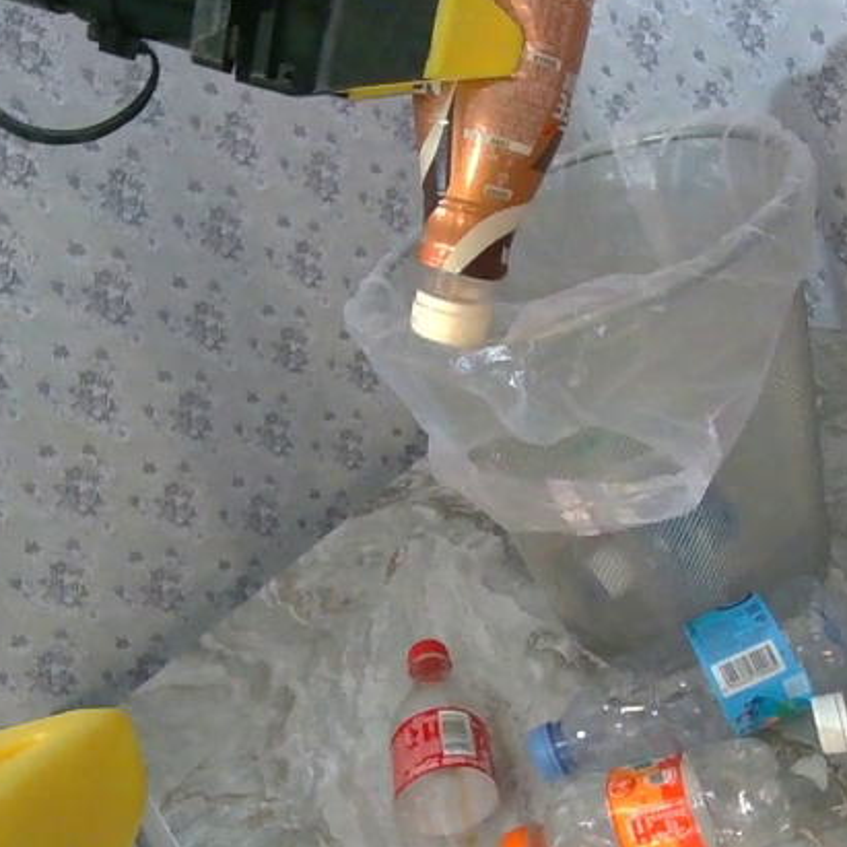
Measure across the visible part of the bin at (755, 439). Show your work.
Actual size ≈ 22.4 cm
Opposite edges: (433, 469), (806, 320)
Size in pixels = √((806 - 433)² + (469 - 320)²) = 402 px
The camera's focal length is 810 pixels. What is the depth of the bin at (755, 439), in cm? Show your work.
Distance from the camera = focal length × actual size / size in pixels = 810 × 22.4 / 402 = 45.1 cm
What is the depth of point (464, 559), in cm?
70.6
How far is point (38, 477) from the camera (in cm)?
68.9
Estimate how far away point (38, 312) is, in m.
0.661
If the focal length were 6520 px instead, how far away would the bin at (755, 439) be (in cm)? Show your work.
Distance from the camera = focal length × actual size / size in pixels = 6520 × 22.4 / 402 = 363.3 cm
